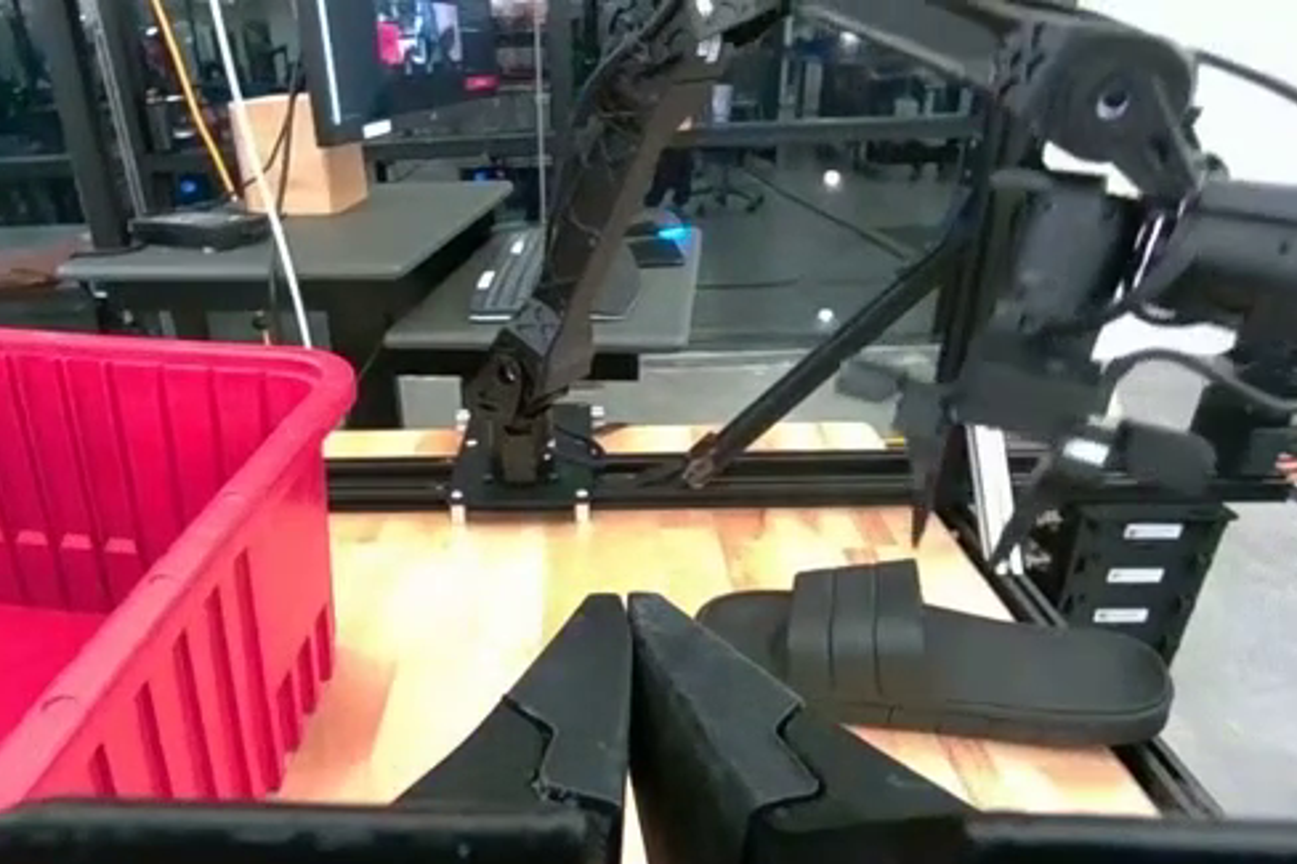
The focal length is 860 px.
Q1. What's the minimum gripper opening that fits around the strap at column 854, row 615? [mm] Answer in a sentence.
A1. The estimated width of the strap at column 854, row 615 is 73mm.

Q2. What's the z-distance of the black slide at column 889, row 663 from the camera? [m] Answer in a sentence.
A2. Relative to the camera, the black slide at column 889, row 663 sits at a depth of 0.487m.

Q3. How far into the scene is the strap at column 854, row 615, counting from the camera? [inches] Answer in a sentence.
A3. The z-distance from the camera to the strap at column 854, row 615 is 19.9in.

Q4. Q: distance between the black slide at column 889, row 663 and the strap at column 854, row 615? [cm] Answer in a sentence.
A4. The segment joining the black slide at column 889, row 663 and the strap at column 854, row 615 has a length of 3.4cm.

